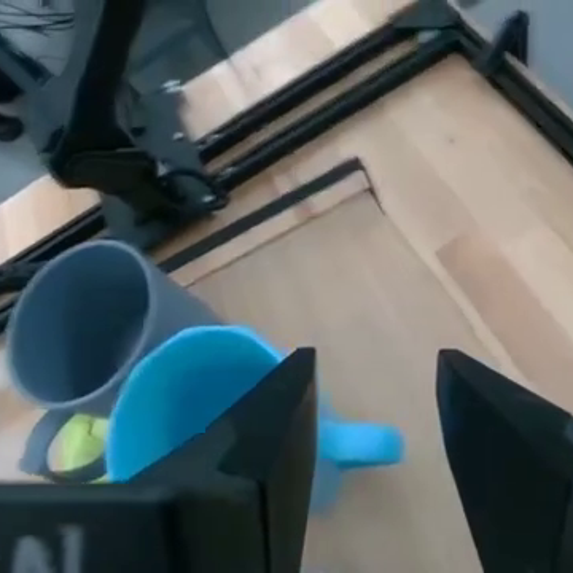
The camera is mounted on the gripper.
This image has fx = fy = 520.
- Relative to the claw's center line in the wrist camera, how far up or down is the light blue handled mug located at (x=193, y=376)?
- down: 6.8 cm
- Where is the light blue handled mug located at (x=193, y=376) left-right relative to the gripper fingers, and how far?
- left: 7.5 cm
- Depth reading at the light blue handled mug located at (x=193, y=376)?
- 24.0 cm
